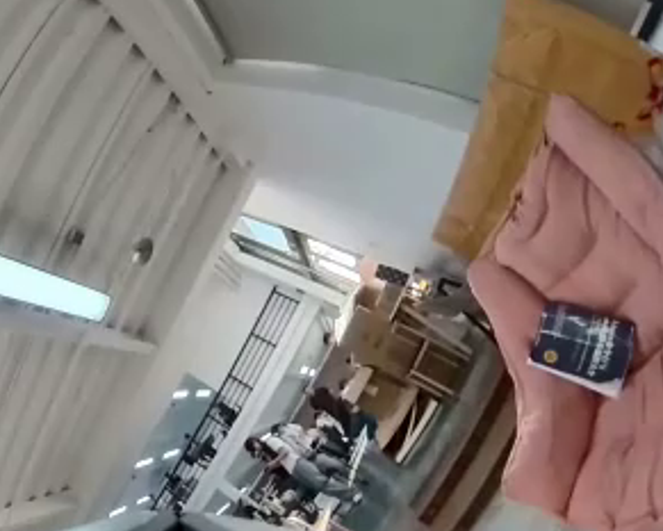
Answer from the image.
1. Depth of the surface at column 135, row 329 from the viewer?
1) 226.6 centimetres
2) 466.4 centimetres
1)
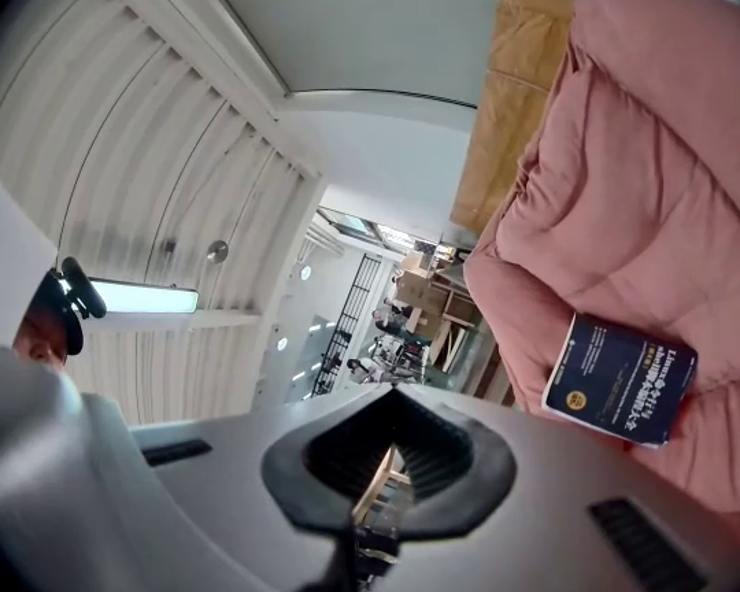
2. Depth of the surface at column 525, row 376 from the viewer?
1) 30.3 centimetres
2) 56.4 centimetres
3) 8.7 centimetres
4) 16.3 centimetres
1)
